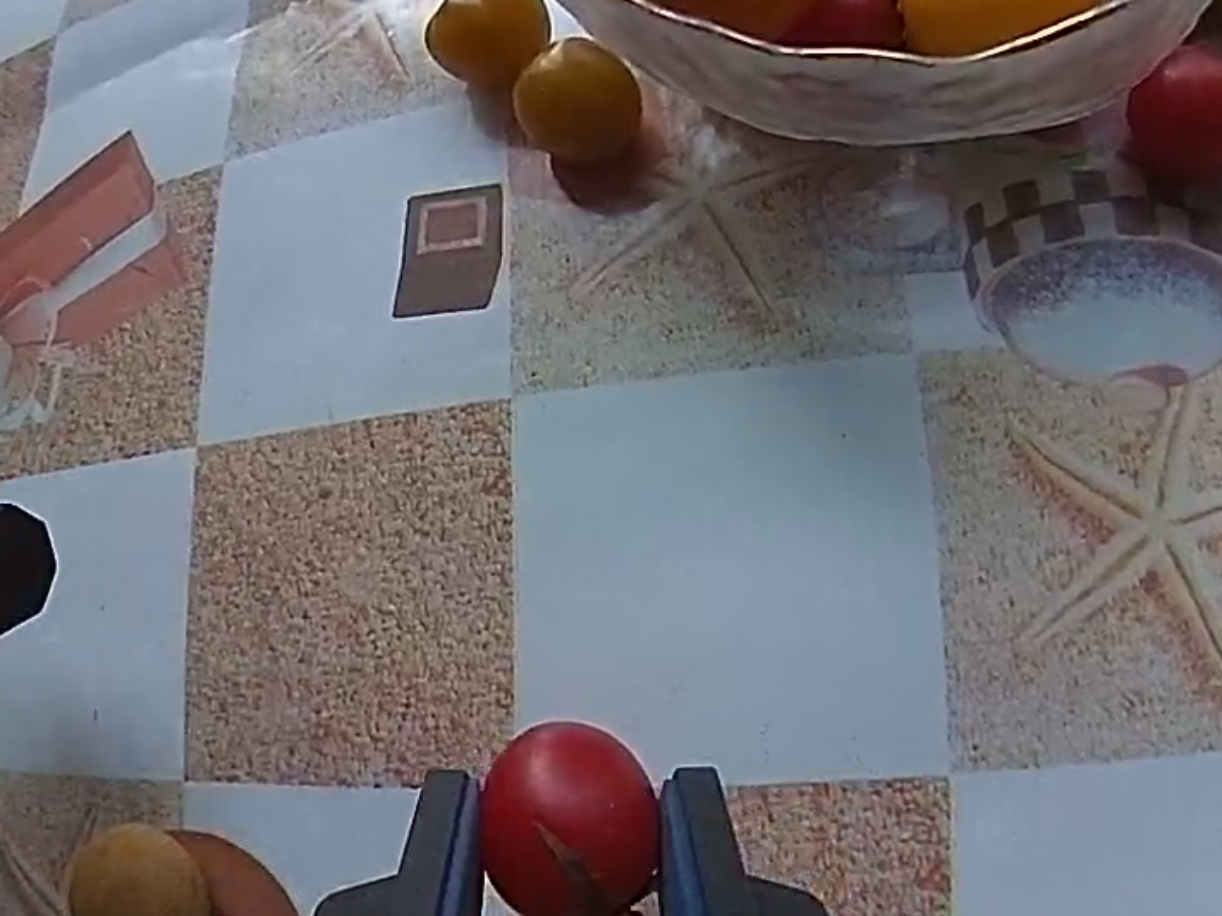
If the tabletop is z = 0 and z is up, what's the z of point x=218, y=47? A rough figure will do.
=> It's 0 centimeters up.
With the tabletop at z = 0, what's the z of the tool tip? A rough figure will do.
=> The tips are 3 centimeters up.
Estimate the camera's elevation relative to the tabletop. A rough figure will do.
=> It's 16 centimeters up.
